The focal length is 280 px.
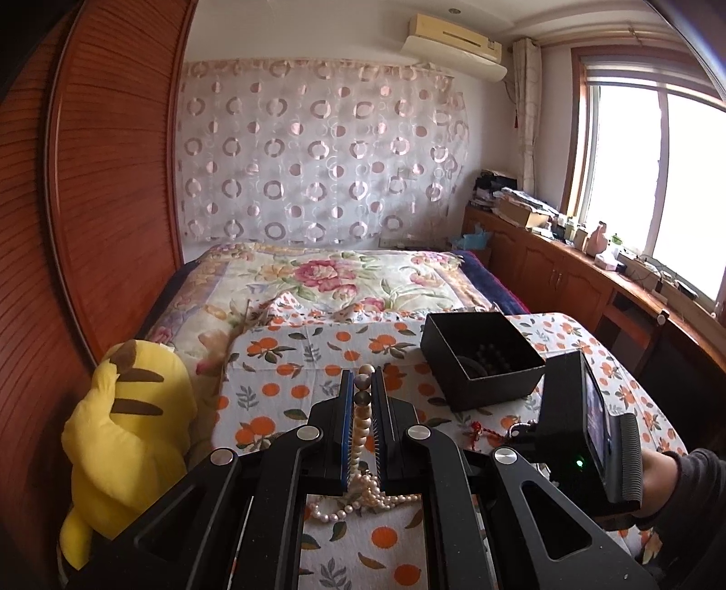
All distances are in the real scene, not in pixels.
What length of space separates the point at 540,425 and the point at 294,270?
1.214 m

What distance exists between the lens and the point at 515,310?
1092 millimetres

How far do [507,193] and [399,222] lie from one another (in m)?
0.907

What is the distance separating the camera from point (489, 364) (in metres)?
0.361

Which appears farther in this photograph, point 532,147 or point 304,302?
point 532,147

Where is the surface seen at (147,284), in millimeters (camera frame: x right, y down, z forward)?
(-793, -91, 801)

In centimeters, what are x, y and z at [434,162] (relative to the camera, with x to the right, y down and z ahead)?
(57.3, -117.9, 197.1)

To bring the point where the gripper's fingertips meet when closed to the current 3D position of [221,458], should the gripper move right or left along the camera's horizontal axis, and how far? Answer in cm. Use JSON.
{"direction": "left", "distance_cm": 4.0}

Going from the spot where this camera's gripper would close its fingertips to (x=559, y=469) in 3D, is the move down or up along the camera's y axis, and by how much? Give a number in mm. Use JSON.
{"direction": "down", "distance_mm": 56}

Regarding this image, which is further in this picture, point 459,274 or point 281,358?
point 459,274

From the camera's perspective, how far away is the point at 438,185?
6.820 feet

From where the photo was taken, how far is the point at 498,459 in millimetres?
63

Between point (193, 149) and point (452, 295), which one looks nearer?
point (452, 295)

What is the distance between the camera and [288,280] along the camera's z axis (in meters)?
1.148

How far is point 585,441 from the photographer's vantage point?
96 mm

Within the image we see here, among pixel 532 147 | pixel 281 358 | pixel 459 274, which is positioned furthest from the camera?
pixel 532 147

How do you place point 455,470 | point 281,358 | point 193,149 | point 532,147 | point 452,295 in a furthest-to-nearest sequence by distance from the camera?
1. point 532,147
2. point 193,149
3. point 452,295
4. point 281,358
5. point 455,470

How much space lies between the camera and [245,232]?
1985mm

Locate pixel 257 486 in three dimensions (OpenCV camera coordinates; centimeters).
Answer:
(-2.6, 4.4, 5.5)

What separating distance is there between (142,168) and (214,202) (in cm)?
122.9

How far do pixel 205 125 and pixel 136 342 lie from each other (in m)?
1.916

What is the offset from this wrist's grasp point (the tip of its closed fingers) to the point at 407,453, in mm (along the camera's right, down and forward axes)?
(13, 8, -56)

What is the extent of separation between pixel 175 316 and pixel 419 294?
91.1cm

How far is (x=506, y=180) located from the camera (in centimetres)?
190.9

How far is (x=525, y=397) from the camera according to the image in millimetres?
317

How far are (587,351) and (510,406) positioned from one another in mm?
276

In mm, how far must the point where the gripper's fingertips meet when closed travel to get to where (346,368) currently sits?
223
